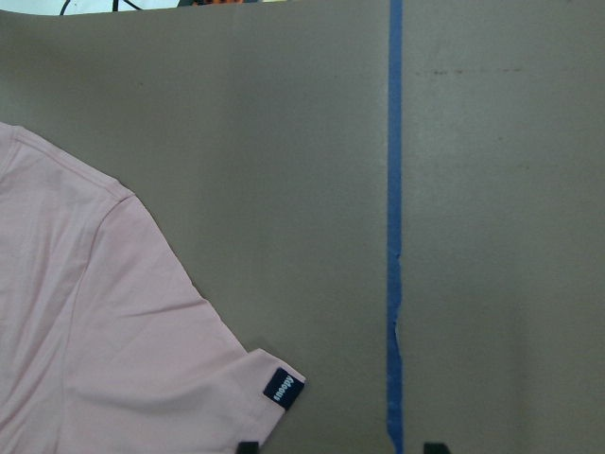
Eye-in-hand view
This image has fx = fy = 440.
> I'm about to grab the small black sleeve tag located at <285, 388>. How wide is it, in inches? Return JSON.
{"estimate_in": 0.8}
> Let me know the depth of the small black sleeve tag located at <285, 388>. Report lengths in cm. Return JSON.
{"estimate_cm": 29.1}
